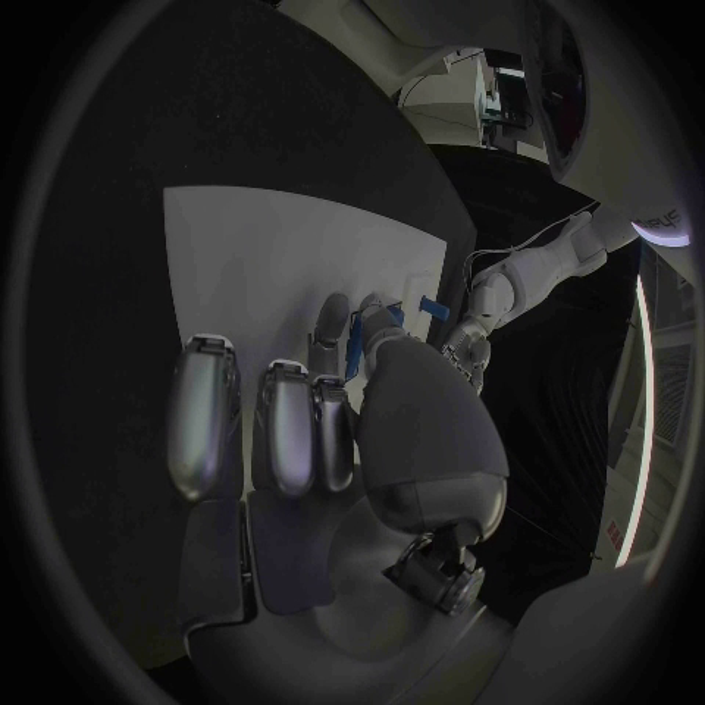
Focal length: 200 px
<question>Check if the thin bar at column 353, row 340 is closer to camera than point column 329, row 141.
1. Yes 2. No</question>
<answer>2</answer>
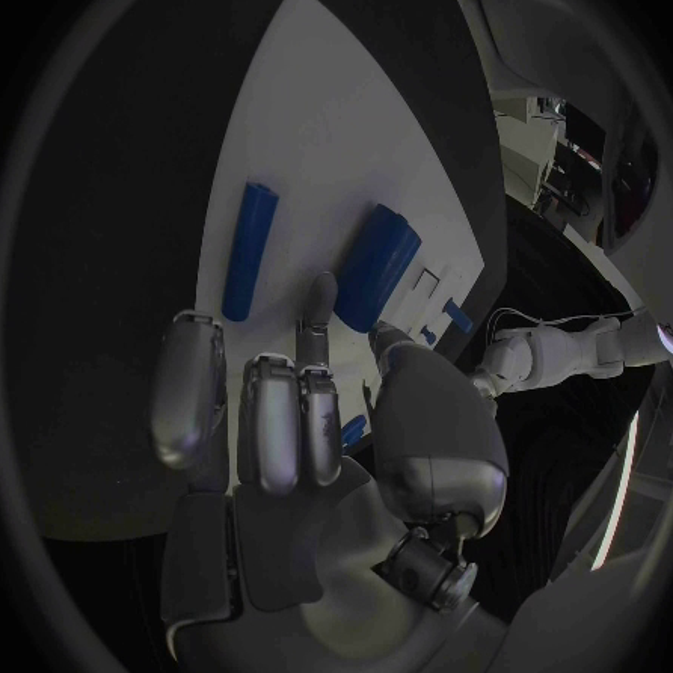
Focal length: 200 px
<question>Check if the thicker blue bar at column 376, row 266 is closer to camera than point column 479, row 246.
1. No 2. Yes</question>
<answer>2</answer>
